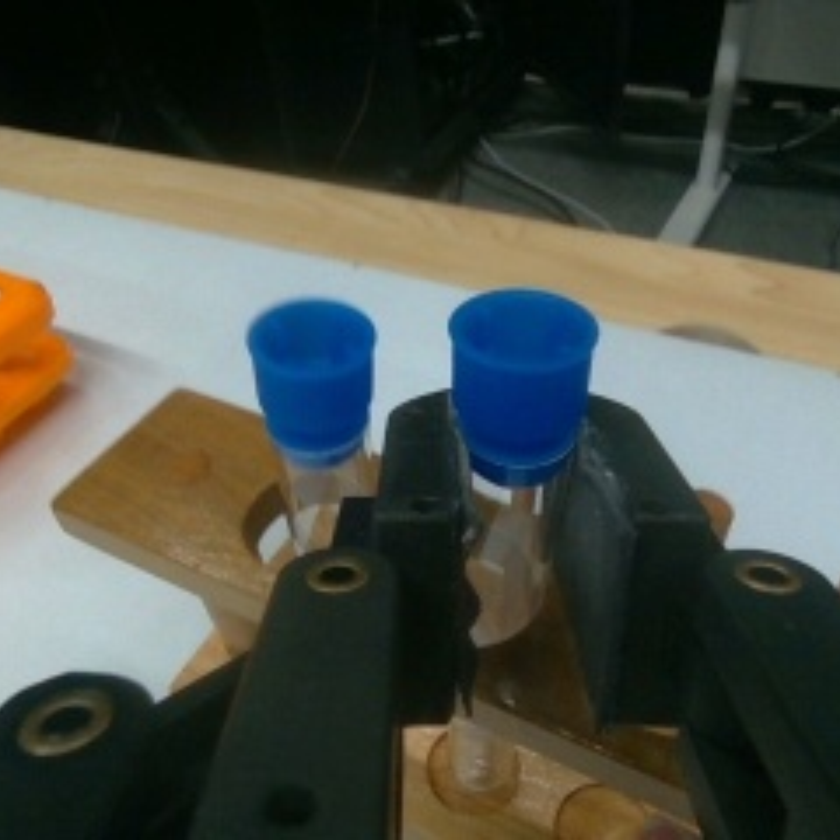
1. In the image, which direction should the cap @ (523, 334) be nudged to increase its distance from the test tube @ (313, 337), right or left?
Right
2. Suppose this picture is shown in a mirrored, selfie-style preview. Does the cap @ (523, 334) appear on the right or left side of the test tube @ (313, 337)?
Left
